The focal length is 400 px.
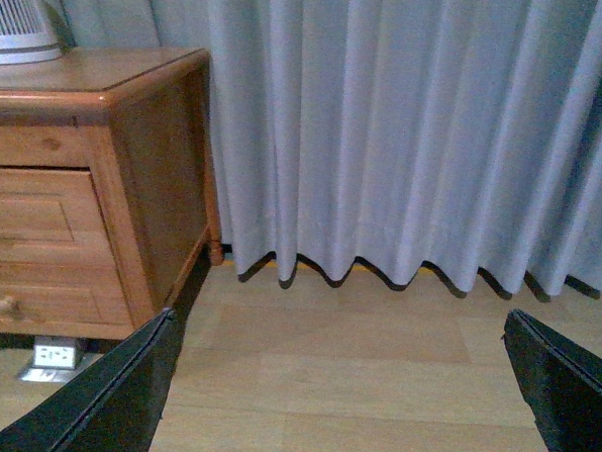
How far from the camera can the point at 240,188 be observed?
0.83 m

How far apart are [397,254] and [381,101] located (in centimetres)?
33.0

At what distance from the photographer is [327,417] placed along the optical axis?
655 millimetres

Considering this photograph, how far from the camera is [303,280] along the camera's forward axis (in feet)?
3.21

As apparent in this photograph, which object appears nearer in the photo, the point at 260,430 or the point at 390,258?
the point at 260,430

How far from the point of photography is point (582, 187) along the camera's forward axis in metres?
0.73

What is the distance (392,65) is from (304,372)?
1.904 feet

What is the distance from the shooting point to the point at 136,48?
770 millimetres

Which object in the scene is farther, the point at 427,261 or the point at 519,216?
the point at 427,261

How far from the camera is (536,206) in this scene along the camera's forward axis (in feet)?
2.50

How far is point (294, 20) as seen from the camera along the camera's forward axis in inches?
26.27

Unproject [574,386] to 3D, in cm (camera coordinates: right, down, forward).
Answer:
(5.3, 3.1, 7.6)

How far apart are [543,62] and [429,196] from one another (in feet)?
0.97

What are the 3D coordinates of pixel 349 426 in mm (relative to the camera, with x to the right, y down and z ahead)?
(79, 323, 639)

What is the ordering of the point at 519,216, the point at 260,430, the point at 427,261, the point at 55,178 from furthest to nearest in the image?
the point at 427,261, the point at 519,216, the point at 260,430, the point at 55,178

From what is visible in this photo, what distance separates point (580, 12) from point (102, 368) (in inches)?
32.25

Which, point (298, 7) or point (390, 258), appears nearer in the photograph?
point (298, 7)

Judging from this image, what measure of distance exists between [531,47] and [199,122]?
0.59 m

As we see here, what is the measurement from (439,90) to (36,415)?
29.24 inches

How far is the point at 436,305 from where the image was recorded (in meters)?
0.89

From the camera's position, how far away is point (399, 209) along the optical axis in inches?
33.41

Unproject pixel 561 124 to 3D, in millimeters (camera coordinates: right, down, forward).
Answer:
(448, -174, 684)

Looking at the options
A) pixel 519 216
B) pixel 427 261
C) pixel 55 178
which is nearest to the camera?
pixel 55 178
